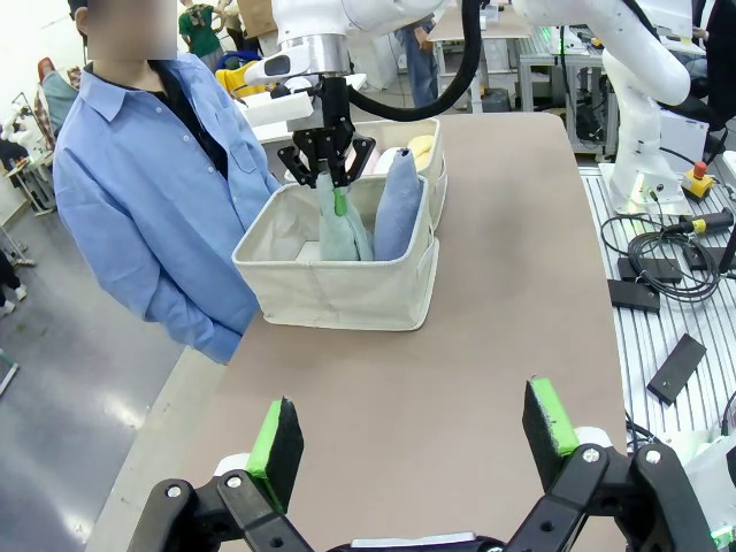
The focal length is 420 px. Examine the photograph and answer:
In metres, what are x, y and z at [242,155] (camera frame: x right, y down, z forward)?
(-0.275, -0.277, 0.866)

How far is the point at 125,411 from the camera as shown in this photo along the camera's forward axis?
178.6 cm

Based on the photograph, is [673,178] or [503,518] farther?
[673,178]

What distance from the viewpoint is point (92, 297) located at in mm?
2587

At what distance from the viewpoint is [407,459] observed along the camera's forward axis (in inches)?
19.08

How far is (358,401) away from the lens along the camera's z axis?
560mm

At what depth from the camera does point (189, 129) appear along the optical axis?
72.2cm

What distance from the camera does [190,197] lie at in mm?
737

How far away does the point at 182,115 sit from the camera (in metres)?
0.719

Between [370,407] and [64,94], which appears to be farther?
[64,94]

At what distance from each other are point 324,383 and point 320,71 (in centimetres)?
42.1

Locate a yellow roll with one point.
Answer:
[421,146]

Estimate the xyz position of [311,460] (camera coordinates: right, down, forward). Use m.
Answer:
(-0.073, 0.235, 0.509)

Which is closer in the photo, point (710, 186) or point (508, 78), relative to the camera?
point (710, 186)

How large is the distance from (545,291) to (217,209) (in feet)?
2.059

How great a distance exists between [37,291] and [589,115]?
457.8 centimetres

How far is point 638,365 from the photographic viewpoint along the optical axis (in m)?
0.631

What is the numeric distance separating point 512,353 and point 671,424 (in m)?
0.330
